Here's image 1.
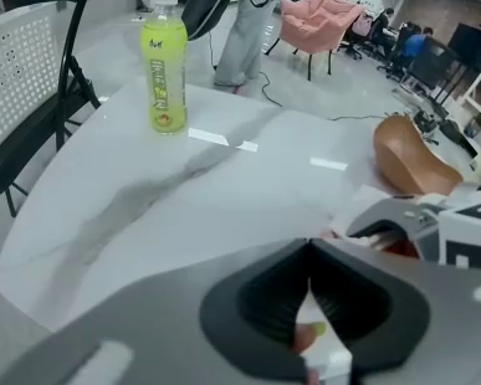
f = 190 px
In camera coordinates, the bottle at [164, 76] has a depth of 0.23 metres.
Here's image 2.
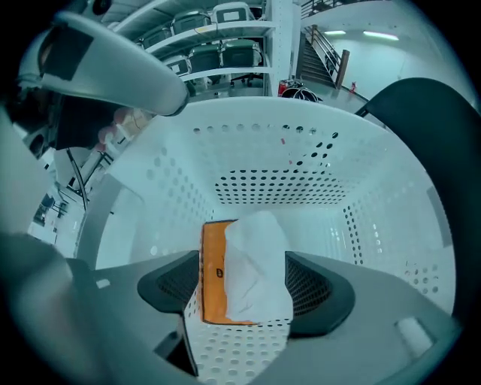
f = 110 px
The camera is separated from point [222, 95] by 0.90 metres.
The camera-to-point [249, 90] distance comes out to 1.21 metres.
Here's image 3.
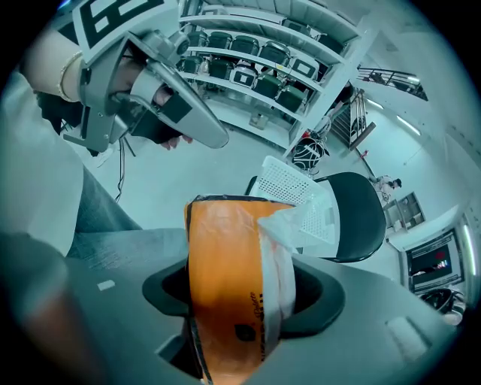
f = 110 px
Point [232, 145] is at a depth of 1.40 metres.
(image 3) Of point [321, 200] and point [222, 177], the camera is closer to point [321, 200].
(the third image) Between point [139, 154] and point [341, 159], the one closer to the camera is point [139, 154].
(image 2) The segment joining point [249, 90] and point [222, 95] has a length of 0.60 metres.
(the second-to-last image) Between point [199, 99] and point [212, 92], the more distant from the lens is point [199, 99].
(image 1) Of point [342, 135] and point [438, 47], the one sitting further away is point [438, 47].
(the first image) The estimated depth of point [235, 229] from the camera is 0.26 metres.
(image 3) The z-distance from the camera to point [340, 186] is 0.45 metres.
